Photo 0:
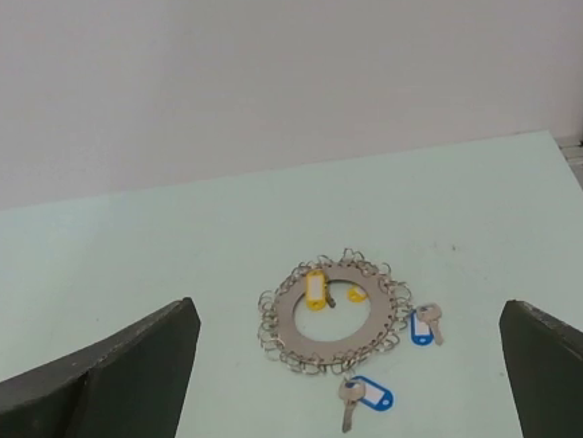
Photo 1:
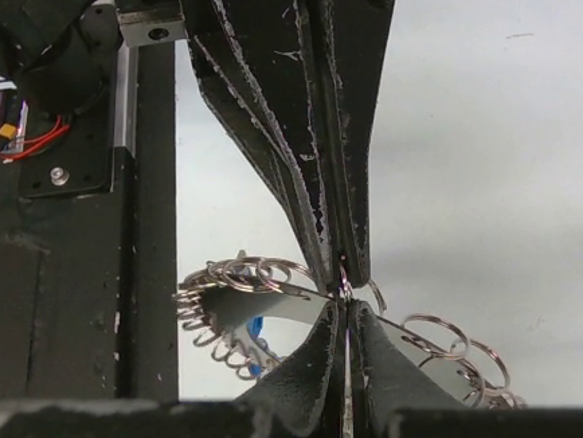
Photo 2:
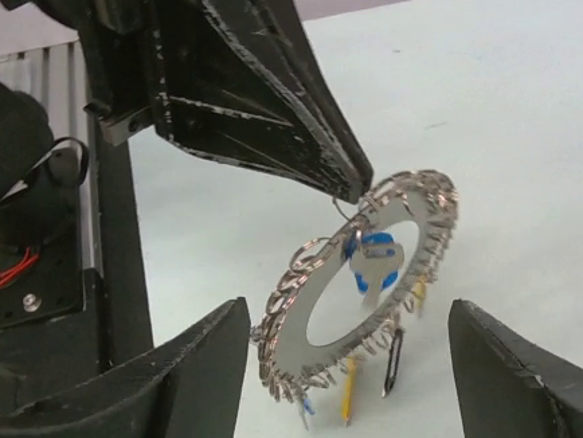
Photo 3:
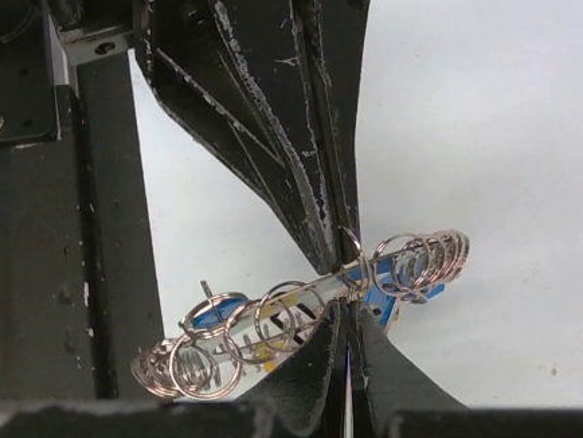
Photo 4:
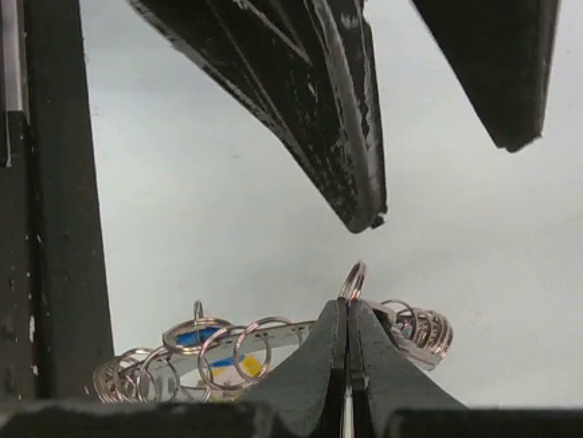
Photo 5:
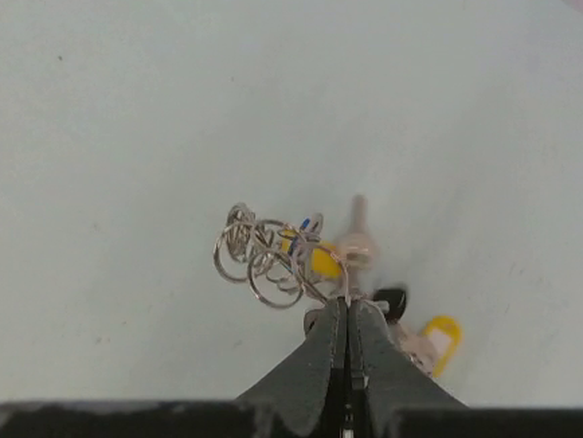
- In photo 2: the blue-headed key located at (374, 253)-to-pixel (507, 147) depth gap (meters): 0.286
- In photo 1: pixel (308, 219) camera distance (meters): 0.152
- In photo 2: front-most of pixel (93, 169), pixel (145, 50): pixel (145, 50)
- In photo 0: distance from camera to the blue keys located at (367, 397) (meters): 0.470
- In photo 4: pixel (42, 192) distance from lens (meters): 0.371
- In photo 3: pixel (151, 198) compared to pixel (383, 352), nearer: pixel (383, 352)
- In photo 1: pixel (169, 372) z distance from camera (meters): 0.370
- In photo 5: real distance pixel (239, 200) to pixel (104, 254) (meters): 0.087
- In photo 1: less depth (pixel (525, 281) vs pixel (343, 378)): pixel (343, 378)
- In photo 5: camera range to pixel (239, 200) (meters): 0.344
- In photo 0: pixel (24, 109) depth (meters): 0.824
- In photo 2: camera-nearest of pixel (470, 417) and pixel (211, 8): pixel (470, 417)
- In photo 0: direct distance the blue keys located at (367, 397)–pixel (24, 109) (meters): 0.661
